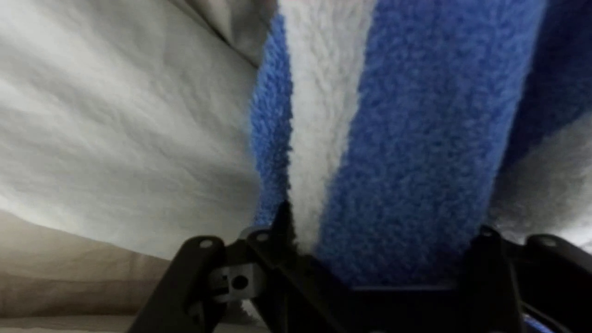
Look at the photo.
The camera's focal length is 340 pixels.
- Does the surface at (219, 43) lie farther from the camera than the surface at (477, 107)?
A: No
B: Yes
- B: Yes
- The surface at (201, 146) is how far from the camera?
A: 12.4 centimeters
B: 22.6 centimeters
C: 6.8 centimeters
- A: 12.4 centimeters
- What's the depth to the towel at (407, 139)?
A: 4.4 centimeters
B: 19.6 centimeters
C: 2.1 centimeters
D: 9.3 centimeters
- D: 9.3 centimeters
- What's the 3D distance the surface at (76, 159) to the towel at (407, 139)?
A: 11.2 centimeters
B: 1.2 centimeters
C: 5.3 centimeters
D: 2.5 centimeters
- A: 11.2 centimeters
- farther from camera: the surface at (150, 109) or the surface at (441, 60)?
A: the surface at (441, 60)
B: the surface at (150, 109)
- B: the surface at (150, 109)
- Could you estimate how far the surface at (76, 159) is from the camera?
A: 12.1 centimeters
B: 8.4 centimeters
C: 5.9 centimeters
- A: 12.1 centimeters
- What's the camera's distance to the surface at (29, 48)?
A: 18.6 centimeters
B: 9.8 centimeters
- B: 9.8 centimeters
